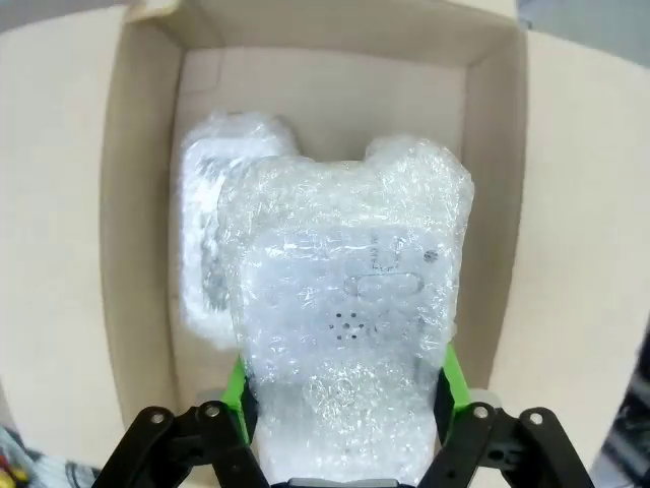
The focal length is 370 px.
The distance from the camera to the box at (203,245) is 9.8 in.
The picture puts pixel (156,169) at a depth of 10.5 in.
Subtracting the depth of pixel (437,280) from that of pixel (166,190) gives 7.2 in.
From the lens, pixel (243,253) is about 4.0 in away.
